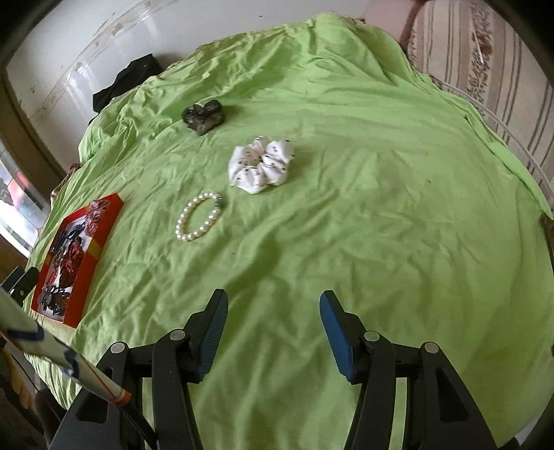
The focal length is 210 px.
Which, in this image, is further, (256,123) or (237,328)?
(256,123)

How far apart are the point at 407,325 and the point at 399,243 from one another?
75 millimetres

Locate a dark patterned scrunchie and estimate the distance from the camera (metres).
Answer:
(204, 116), 0.384 metres

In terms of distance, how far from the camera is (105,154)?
47.6cm

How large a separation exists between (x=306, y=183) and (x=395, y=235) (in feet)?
0.387

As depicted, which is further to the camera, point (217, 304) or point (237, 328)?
point (237, 328)

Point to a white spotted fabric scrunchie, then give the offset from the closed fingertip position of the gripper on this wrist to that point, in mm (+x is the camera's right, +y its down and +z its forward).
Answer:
(260,163), offset (-16, -127, 118)

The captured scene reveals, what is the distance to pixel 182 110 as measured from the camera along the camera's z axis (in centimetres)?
45.6

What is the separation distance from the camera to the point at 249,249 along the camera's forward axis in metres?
0.208

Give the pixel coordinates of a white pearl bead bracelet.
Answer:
(198, 216)

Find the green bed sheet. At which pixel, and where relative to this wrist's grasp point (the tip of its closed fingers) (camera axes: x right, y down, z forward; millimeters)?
(364, 215), offset (87, -59, 64)

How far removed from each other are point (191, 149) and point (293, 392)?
414 mm

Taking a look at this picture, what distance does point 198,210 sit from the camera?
268mm

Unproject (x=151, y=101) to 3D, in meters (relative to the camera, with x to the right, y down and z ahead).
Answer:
(-0.354, -0.398, 0.449)

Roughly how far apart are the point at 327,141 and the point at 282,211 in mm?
140

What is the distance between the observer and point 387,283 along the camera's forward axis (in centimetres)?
15.0

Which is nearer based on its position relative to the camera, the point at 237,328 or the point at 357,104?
the point at 237,328

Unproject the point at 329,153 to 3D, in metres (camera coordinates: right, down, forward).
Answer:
(0.075, -0.113, 0.259)

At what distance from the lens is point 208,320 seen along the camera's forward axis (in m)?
0.087

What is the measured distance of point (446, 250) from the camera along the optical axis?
14.5 centimetres

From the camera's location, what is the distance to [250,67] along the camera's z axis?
0.397 metres
